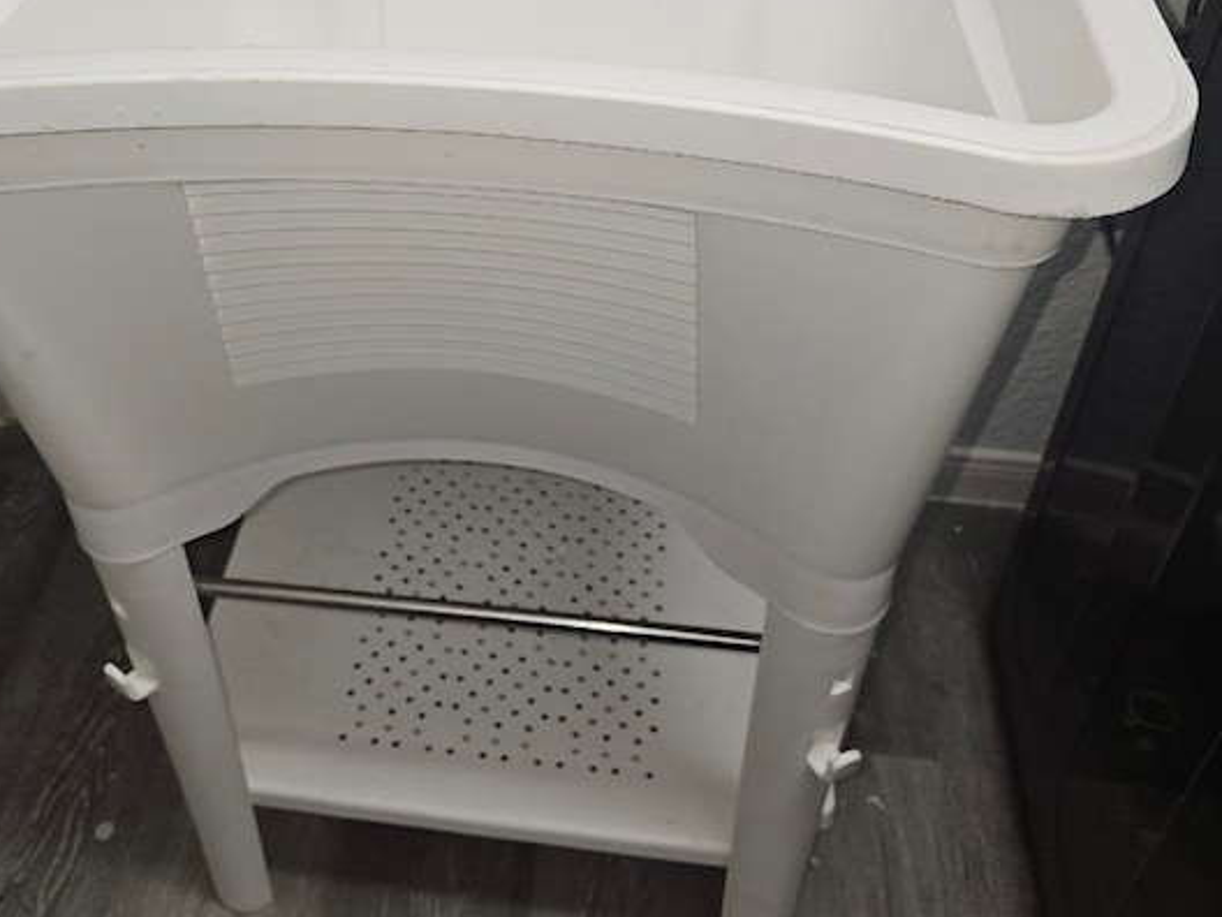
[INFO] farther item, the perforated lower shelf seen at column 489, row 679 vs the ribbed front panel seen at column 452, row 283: The perforated lower shelf
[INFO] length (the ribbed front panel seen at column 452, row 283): 23.7 centimetres
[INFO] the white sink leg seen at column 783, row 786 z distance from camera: 105.8 centimetres
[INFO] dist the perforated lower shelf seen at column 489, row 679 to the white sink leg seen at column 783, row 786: 27.0 centimetres
